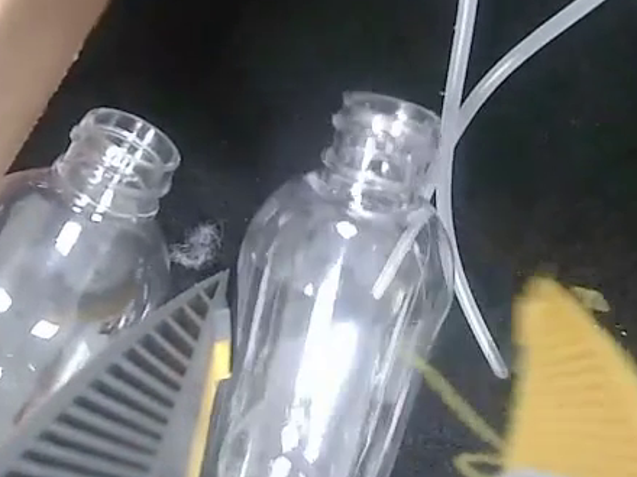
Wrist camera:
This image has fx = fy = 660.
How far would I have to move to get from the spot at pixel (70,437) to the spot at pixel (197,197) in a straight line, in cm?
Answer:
Somewhere around 7.0 cm.
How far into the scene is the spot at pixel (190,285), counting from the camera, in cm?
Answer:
Roughly 16.4 cm.
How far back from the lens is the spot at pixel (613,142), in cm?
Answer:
Its depth is about 14.2 cm.
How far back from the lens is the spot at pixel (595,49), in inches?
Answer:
It's about 5.3 in away.
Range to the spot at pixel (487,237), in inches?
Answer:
About 6.0 in from the camera.
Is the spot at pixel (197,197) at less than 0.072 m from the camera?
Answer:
Nope.
